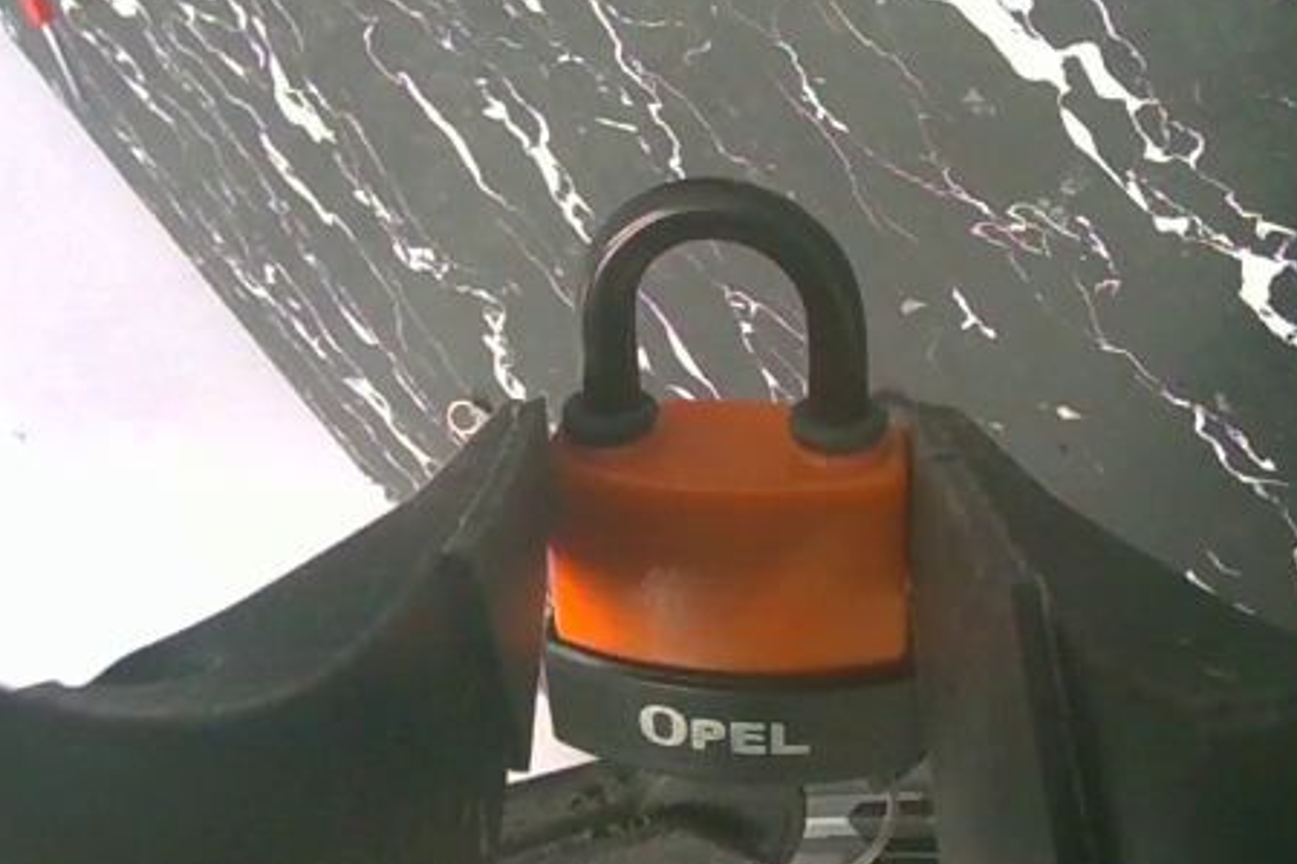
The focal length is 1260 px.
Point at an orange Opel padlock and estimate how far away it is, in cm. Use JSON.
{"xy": [726, 651], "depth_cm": 14.1}
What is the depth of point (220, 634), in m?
0.080
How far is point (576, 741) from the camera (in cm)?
15.0
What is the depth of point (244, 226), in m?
0.647
